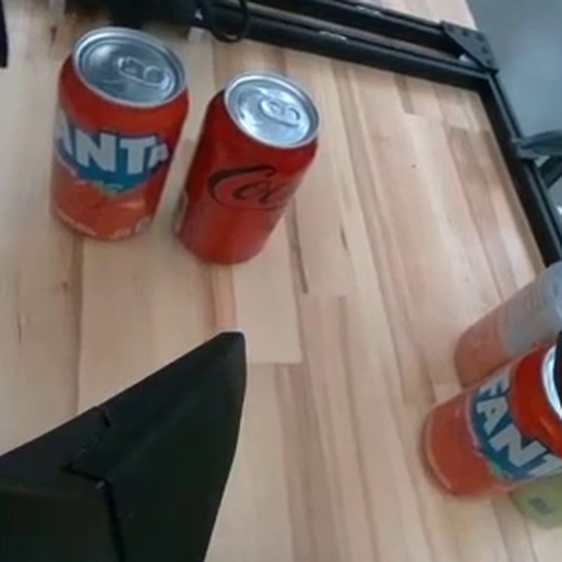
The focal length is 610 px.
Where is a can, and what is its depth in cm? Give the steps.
Location: (121, 79)
Edges: (54, 128), (176, 139)
Apparent span = √((176 − 54)² + (139 − 128)²) = 122 px
Physical span ≈ 6.2 cm
Distance = focal length × physical span / apparent span = 610 × 6.2 / 122 = 31.0 cm
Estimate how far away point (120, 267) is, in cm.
37.6
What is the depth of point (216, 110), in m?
0.32
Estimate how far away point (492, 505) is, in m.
0.40
